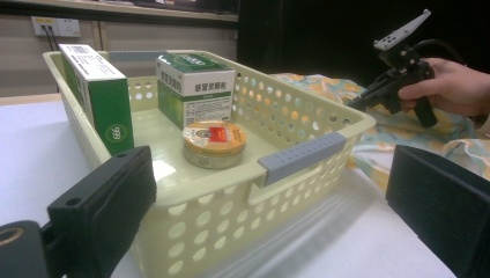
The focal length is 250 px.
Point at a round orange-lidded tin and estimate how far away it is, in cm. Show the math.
Position in the image: (215, 139)
Opposite edges: (184, 144), (245, 144)
Apparent span = 245 − 184 = 61 px
Physical span ≈ 6.5 cm
Distance from the camera = focal length × physical span / apparent span = 250 × 6.5 / 61 = 26.6 cm
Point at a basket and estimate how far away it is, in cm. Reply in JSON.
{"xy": [216, 210], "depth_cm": 13.7}
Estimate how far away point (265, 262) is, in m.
0.175
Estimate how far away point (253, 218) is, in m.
0.169
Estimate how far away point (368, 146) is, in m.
0.346
